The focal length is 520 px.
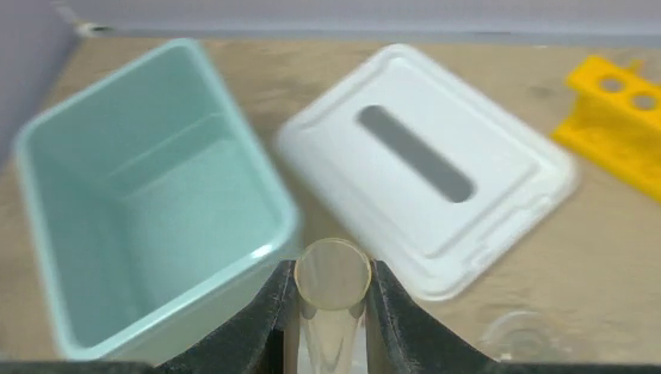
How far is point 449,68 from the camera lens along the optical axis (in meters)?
0.633

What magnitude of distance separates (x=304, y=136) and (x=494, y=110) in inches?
8.52

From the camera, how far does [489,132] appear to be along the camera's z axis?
55.4 centimetres

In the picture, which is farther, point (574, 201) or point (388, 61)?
point (388, 61)

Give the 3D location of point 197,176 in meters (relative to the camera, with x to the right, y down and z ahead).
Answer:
(-0.161, -0.013, 0.635)

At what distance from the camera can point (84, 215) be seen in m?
0.547

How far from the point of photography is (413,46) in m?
0.667

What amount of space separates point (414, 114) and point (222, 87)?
0.718 feet

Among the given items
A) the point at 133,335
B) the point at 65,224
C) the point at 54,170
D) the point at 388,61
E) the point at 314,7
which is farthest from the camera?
the point at 314,7

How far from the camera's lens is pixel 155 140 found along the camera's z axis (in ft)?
2.024

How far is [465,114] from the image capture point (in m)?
0.574

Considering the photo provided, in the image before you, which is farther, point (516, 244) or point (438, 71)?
point (438, 71)

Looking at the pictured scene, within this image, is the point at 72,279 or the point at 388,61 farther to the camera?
the point at 388,61

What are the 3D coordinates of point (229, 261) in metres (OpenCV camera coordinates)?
(-0.109, 0.080, 0.561)

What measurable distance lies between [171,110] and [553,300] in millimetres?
451

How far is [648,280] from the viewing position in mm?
452

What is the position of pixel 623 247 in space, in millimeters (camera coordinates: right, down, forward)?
(273, 57, 473)

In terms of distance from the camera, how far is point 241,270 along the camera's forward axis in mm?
389

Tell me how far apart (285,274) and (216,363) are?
54mm

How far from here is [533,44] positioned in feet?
2.046

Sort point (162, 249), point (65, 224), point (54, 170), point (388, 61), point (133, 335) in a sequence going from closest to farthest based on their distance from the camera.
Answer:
point (133, 335), point (65, 224), point (54, 170), point (162, 249), point (388, 61)

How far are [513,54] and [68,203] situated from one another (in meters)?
0.524

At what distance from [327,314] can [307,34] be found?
644 millimetres
